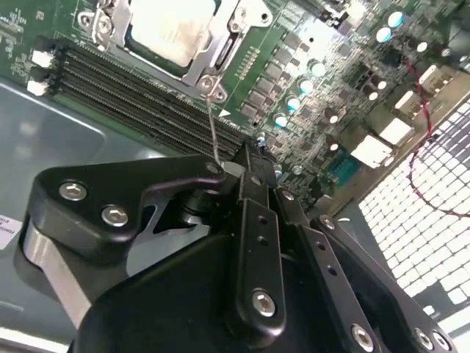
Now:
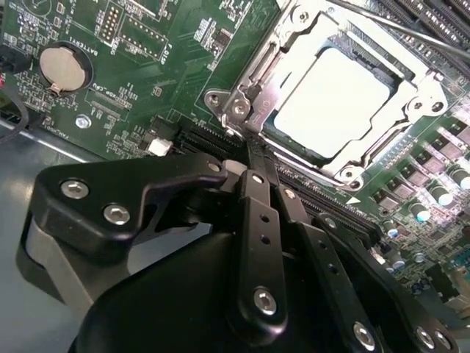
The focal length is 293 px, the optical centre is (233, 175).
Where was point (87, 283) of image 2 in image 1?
on the gripper
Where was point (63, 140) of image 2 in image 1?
out of view
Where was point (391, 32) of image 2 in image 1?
out of view
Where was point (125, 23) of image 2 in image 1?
out of view
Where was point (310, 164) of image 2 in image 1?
[174, 76]
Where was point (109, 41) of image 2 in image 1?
out of view
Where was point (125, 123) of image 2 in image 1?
[21, 46]
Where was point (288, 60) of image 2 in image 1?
out of view
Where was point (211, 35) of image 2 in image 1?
out of view
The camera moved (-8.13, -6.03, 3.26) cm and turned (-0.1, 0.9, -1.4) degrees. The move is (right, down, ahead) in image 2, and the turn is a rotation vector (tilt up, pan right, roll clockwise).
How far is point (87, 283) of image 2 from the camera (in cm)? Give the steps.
In image 1: it moves with the camera, so can't triangulate
Estimated depth ≈ 6.2 cm
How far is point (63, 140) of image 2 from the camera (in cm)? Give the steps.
In image 1: out of view, so can't triangulate
Estimated depth ≈ 15.8 cm
